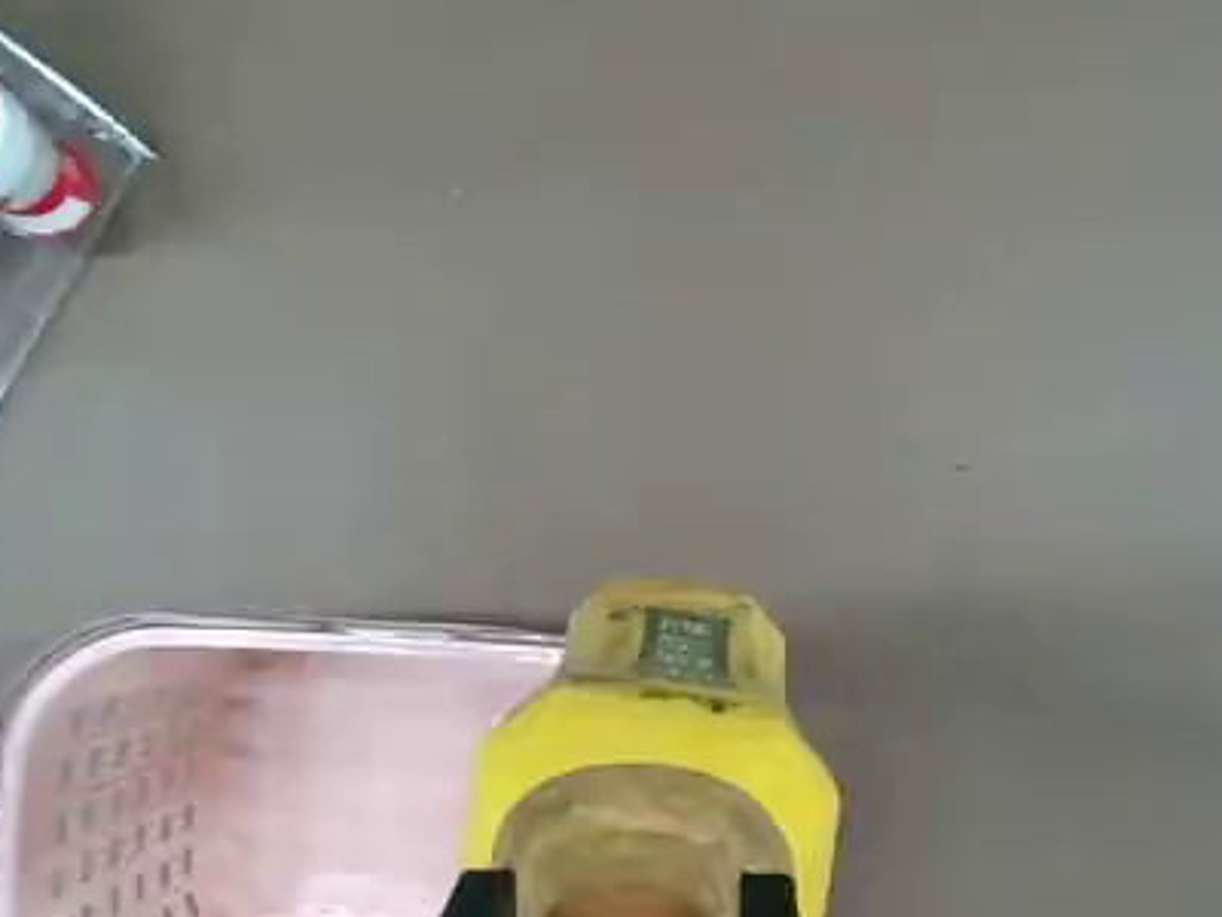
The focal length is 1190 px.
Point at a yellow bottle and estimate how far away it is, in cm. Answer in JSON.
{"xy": [658, 777], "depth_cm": 17.9}
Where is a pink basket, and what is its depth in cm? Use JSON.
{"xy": [230, 805], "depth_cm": 60.0}
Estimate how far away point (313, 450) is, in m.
0.615
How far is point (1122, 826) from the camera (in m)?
0.648
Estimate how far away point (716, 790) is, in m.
0.178
